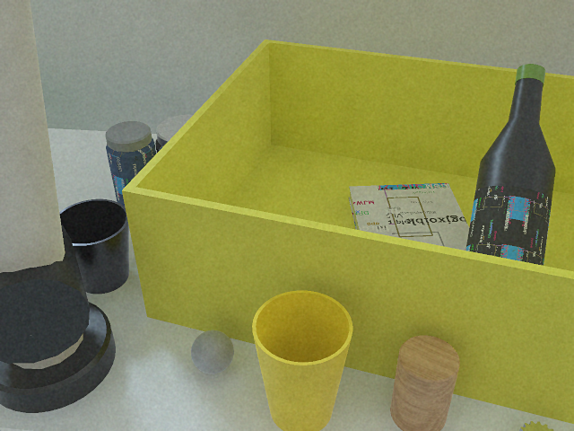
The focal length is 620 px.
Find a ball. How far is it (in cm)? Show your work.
Pixel: (212, 352)
Opposite edges: (212, 330), (212, 373)
Apparent size = 373 - 330 = 43 px
Physical size ≈ 4.1 cm
Depth = focal length × physical size / apparent size = 620 × 4.1 / 43 = 59.1 cm
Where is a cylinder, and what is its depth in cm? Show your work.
Pixel: (423, 383)
Opposite edges: (394, 379), (453, 389)
Apparent size = √((453 - 394)² + (389 - 379)²) = 60 px
Physical size ≈ 5.0 cm
Depth = focal length × physical size / apparent size = 620 × 5.0 / 60 = 51.7 cm
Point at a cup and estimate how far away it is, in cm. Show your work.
Pixel: (100, 256)
Opposite edges: (88, 200), (119, 288)
Apparent size = √((119 - 88)² + (288 - 200)²) = 93 px
Physical size ≈ 10.8 cm
Depth = focal length × physical size / apparent size = 620 × 10.8 / 93 = 72.0 cm
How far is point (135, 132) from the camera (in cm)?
77.0
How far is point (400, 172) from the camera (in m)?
0.91
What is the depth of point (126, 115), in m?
1.16
